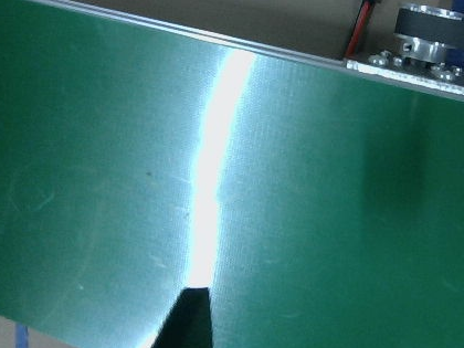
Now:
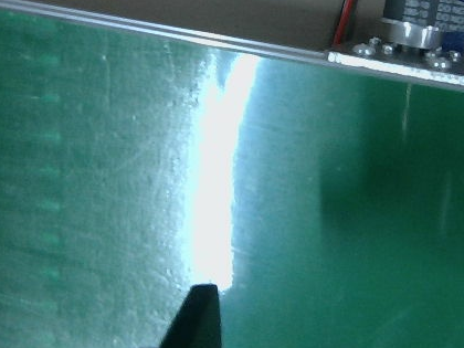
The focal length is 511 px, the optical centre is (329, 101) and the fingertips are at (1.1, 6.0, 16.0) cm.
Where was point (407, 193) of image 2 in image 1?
[409, 190]
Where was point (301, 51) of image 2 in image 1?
[321, 58]
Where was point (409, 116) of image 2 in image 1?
[415, 121]
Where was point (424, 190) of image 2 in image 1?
[425, 187]
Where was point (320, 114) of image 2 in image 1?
[337, 116]
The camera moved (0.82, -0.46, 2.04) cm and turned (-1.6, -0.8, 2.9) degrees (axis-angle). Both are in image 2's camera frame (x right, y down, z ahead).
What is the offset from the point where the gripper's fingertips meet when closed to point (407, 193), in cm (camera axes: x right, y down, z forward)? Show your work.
Same point in image 1: (409, 190)
Lens distortion: small
With the camera's turn undone = (409, 190) rotated by (1.6, 0.8, -2.9) degrees = (420, 171)
Shift in y = 171 - 193 = -22 px
Pixels from centre = 171 - 101 = 70 px
Depth = (focal length * move down - pixels from centre * move ahead) / shift = (511 * (-0.46) - 70 * 2.04) / (-22) = (-235.06 - 142.8) / (-22) = -377.86 / (-22) = 17.2 cm
Right of the camera = (x - centre x) * depth / focal length = (407 - 329) * 17.2 / 511 = 2.6 cm
Down from the camera = (y - centre y) * depth / focal length = (193 - 101) * 17.2 / 511 = 3.1 cm
From the fingertips = (right, down, depth) - fingertips = (2.6, 3.1, 17.2) - (1.1, 6.0, 16.0) = (1.5, -2.9, 1.2) cm
Is that point where the fingertips would close? no
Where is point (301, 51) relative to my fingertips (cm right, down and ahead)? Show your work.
Same point in image 1: (321, 58)
Lens distortion: small
With the camera's turn undone = (321, 58) rotated by (1.6, 0.8, -2.9) degrees = (326, 44)
Shift in x = 326 - 301 = 25 px
Pixels from centre = 326 - 329 = -3 px
Depth = (focal length * move right - pixels from centre * move ahead) / shift = (511 * 0.82 - (-3) * 2.04) / 25 = (419.02 - (-6.12)) / 25 = 425.14 / 25 = 17.0 cm
Right of the camera = (x - centre x) * depth / focal length = (301 - 329) * 17.0 / 511 = -0.9 cm
Down from the camera = (y - centre y) * depth / focal length = (51 - 101) * 17.0 / 511 = -1.7 cm
From the fingertips = (right, down, depth) - fingertips = (-0.9, -1.7, 17.0) - (1.1, 6.0, 16.0) = (-2.0, -7.7, 1.0) cm
Is that point where the fingertips would close? no
